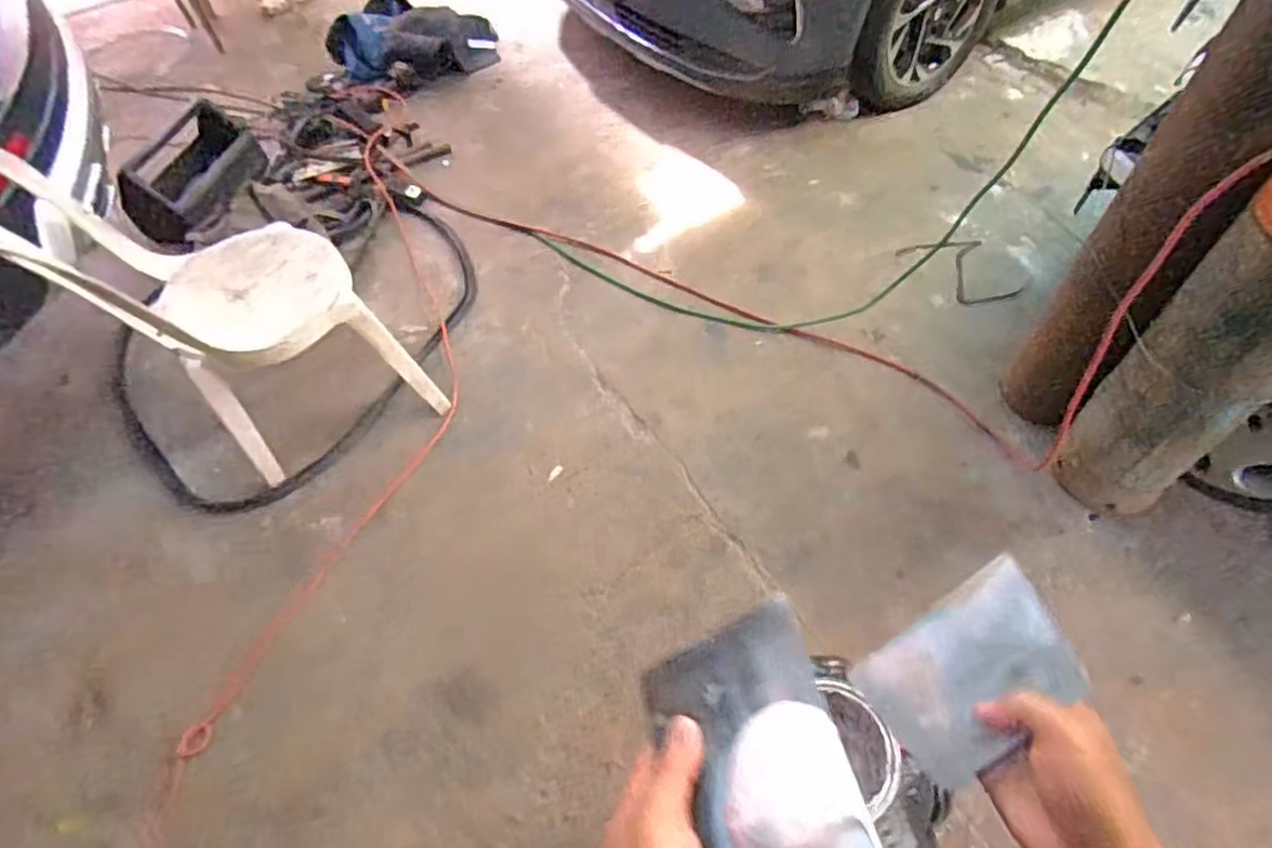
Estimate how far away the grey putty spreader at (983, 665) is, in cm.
45.3
